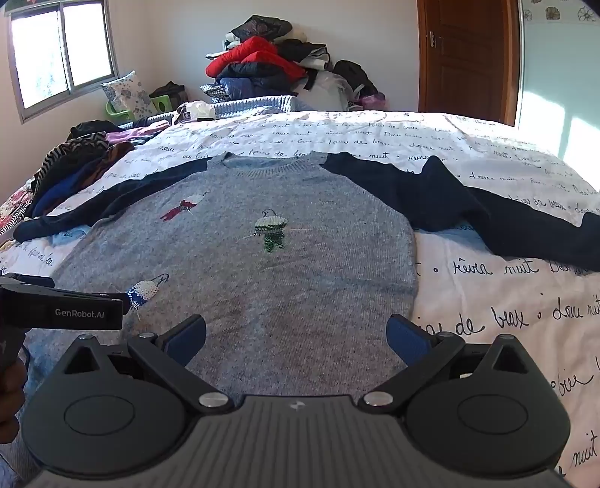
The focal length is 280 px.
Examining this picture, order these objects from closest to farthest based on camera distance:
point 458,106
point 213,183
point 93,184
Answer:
point 213,183 < point 93,184 < point 458,106

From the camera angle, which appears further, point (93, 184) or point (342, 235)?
point (93, 184)

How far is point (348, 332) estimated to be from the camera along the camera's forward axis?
0.642ft

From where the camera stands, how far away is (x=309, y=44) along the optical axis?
1.81 meters

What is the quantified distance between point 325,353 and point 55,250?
1.426ft

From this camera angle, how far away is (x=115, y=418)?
0.04 meters

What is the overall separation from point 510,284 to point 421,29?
100.09 inches

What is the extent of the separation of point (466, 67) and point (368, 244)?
2631mm

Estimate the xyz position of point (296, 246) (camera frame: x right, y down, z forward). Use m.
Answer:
(-0.001, -0.004, 0.275)

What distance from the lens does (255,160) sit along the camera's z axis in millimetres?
447

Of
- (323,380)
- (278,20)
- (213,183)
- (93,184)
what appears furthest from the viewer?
(278,20)

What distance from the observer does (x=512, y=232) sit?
0.24 metres

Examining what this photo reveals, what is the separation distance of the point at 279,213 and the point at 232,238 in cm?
6.5

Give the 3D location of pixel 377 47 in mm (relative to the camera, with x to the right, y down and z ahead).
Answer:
(697, -1765, 1891)

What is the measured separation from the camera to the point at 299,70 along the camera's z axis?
178.4cm

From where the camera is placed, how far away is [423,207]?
29.0cm

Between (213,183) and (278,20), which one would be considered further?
(278,20)

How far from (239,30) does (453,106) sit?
1.95 metres

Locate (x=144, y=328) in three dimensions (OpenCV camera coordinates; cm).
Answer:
(-13.2, 6.6, 21.0)

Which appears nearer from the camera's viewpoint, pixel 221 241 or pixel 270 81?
pixel 221 241

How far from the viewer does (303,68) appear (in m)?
1.82

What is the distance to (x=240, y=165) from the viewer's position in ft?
1.48

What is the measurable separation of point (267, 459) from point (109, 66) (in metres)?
3.03
